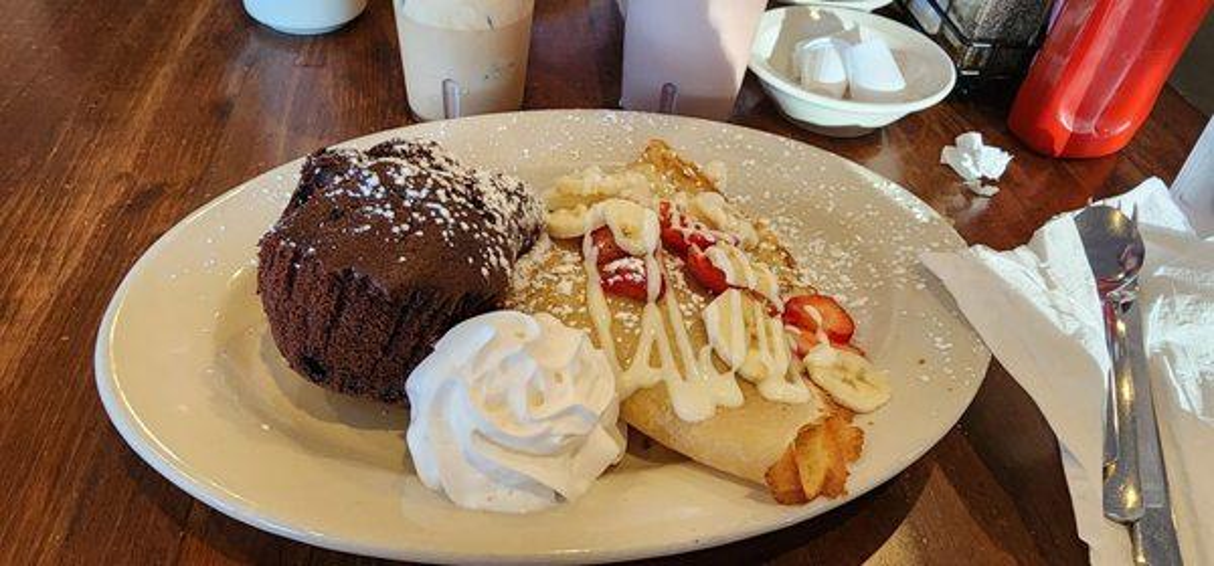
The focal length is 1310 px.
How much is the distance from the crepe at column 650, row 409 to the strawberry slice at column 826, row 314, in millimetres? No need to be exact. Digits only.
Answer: 90
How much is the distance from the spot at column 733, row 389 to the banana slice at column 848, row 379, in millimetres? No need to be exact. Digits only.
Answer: 43
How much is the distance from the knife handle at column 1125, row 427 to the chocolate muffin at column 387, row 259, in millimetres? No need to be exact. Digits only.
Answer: 250
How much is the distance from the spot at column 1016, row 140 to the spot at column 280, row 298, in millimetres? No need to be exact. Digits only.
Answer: 381
